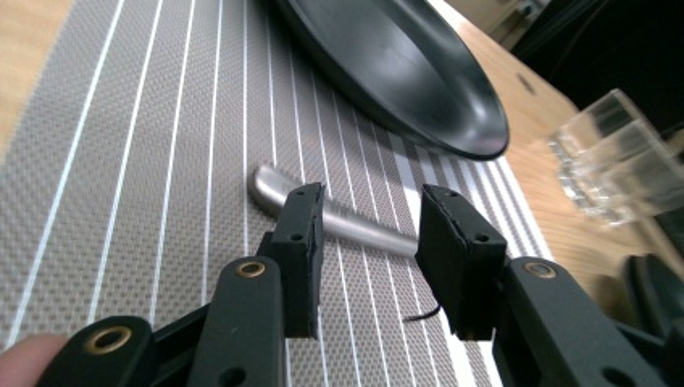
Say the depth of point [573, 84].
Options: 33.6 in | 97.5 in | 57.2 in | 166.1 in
57.2 in
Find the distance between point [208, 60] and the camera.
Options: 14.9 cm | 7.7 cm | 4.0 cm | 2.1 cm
14.9 cm
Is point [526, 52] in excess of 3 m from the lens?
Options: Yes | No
No
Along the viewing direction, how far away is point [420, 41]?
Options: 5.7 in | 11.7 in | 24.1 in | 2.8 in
11.7 in
